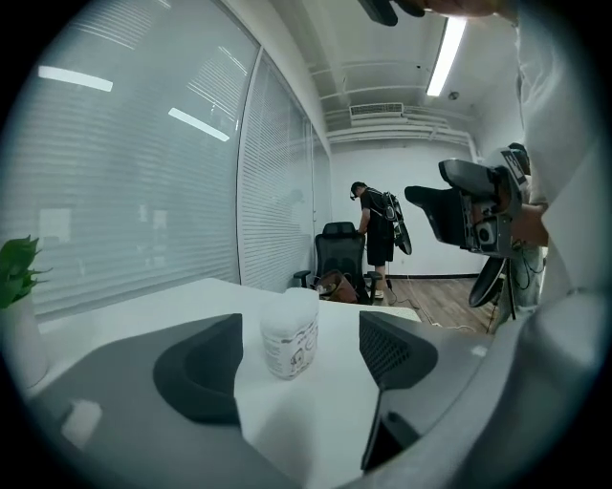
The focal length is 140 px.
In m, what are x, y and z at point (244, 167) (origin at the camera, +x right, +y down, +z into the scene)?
(-0.294, -0.367, 0.615)

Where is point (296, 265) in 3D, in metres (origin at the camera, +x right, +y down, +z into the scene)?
(-0.075, 0.178, 1.203)

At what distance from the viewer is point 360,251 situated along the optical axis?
1.323 metres

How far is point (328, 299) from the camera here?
85.5cm

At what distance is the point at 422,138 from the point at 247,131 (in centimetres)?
299.2

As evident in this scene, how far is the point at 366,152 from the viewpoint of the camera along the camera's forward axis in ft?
8.001

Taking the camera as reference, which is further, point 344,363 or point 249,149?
point 249,149

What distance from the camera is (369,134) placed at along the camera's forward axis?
2060 mm

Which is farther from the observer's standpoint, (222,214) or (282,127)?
(282,127)

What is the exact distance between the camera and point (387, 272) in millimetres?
2456

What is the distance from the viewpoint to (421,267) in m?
2.253

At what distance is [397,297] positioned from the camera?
1779mm

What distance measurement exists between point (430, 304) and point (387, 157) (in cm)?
260.8

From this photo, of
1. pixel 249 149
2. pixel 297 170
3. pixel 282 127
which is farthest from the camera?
pixel 297 170

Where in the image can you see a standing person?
[379,230]

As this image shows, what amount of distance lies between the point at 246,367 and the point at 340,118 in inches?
134.72

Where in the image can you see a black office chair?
(340, 252)

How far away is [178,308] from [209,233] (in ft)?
1.043

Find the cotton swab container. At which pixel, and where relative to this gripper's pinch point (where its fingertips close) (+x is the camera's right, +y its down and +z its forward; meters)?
(289, 333), offset (-0.023, 0.026, 0.005)

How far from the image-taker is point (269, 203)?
0.826 meters
